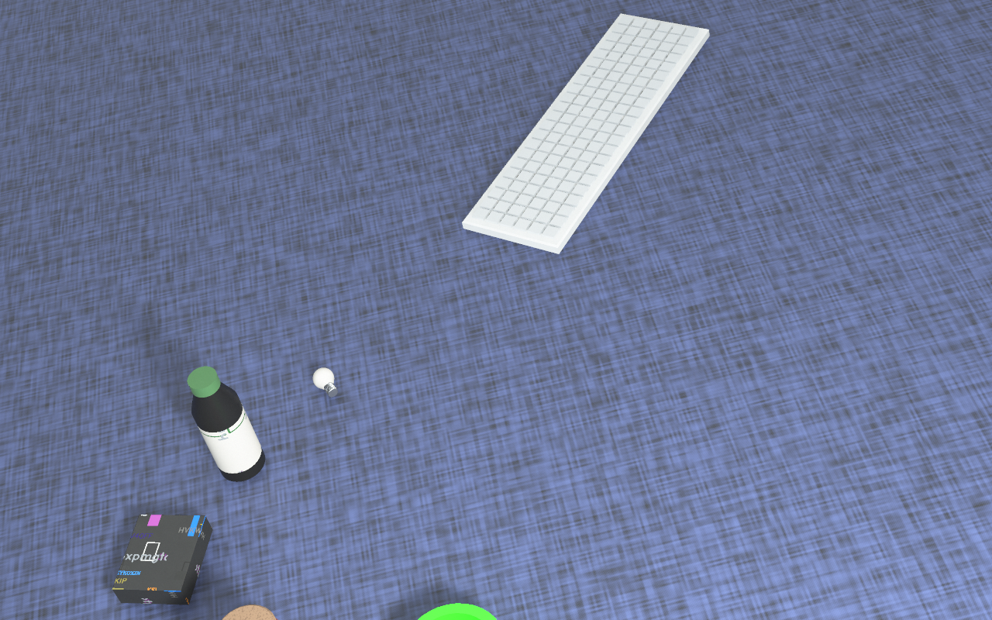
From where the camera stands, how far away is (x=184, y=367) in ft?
5.42

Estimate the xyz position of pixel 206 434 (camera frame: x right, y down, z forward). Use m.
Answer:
(-0.294, 0.126, 1.468)

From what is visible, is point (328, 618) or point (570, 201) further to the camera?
point (570, 201)

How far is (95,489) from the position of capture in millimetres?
1547

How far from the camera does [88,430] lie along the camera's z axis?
63.31 inches

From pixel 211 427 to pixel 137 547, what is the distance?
5.54 inches

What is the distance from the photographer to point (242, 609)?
129.0 centimetres

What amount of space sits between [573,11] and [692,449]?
78.8 centimetres

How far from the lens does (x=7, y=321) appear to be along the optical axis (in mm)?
1756

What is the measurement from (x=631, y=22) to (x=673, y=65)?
11.8 cm

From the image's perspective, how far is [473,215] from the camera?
1721 millimetres

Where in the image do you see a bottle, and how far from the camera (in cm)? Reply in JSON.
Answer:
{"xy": [225, 426], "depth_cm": 145.9}

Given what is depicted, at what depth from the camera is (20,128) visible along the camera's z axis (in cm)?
203.2

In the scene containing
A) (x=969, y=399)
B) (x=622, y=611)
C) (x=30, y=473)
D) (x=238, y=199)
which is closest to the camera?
(x=622, y=611)

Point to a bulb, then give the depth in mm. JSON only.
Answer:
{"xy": [325, 381], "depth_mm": 1574}

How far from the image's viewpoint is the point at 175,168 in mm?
1909

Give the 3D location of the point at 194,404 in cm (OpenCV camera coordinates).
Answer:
(-30.3, 9.5, 145.3)

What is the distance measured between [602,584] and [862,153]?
0.66 m

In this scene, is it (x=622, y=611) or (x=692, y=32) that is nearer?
(x=622, y=611)
